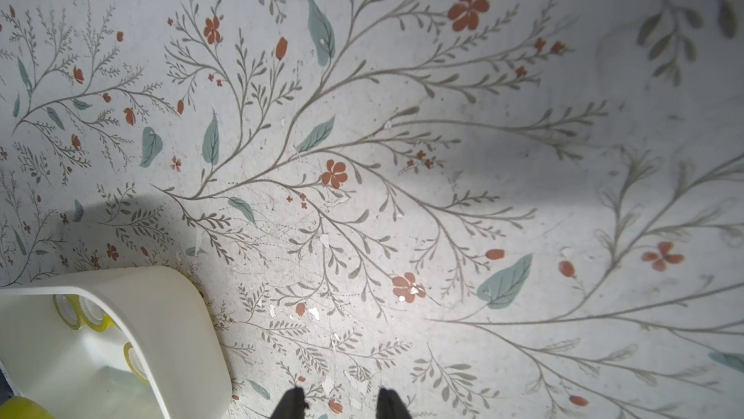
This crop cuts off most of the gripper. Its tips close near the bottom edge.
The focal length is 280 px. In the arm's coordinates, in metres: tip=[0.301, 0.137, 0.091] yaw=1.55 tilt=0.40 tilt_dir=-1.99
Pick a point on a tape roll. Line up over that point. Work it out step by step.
Tape roll: at (65, 302)
Going straight down, the gripper lands at: (396, 290)
Gap right in the picture: about -0.343 m
Gap up in the picture: about -0.070 m
Picture right, in the arm's axes = (cos(yaw), sin(yaw)) = (cos(1.55), sin(1.55)) = (0.021, 1.000)
Picture up, in the arm's axes = (-sin(yaw), cos(yaw)) = (-1.000, 0.021)
Move = gap right * picture right + gap up * picture up = -0.343 * (0.021, 1.000) + (-0.070) * (-1.000, 0.021) = (0.063, -0.344) m
New position = tip + move = (0.301, 0.137) + (0.063, -0.344) = (0.364, -0.207) m
Distance to move = sqrt(0.063^2 + (-0.344)^2) = 0.350 m
Lined up to begin with (within 0.02 m)? 0.350 >= 0.02, so no
